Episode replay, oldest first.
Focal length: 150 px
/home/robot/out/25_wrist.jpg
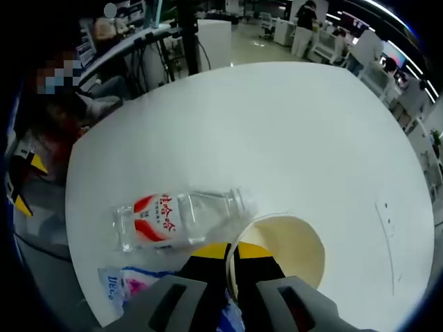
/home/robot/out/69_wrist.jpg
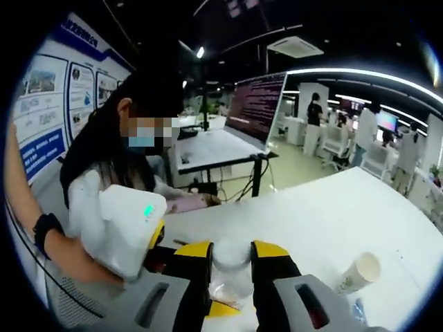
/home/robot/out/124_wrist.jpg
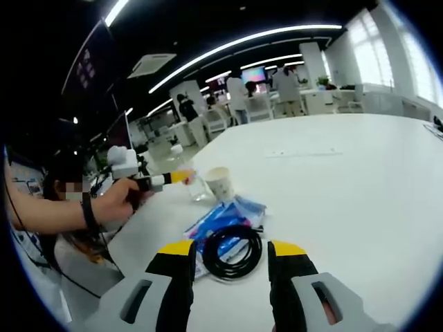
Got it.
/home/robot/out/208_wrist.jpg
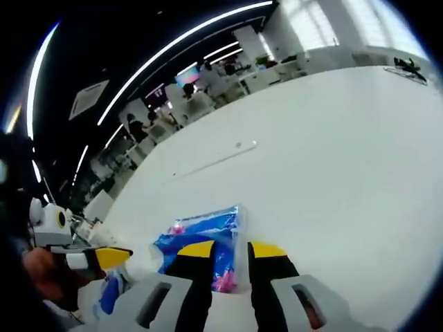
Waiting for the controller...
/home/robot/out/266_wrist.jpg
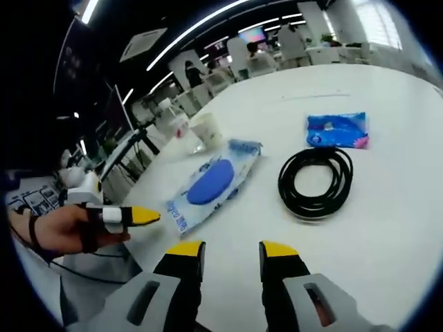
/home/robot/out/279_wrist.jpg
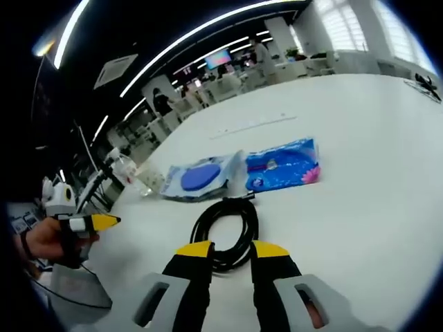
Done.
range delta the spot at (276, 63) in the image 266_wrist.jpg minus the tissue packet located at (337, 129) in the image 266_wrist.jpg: 178 centimetres
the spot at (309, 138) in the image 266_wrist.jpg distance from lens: 24 centimetres
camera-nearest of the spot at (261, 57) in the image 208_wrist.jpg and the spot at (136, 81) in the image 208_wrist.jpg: the spot at (261, 57) in the image 208_wrist.jpg
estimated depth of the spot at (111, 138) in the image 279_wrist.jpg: 382 centimetres
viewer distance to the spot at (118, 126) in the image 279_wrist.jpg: 394 centimetres
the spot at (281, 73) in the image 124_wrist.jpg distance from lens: 214 centimetres
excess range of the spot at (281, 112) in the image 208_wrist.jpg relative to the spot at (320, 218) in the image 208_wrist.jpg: 24 centimetres
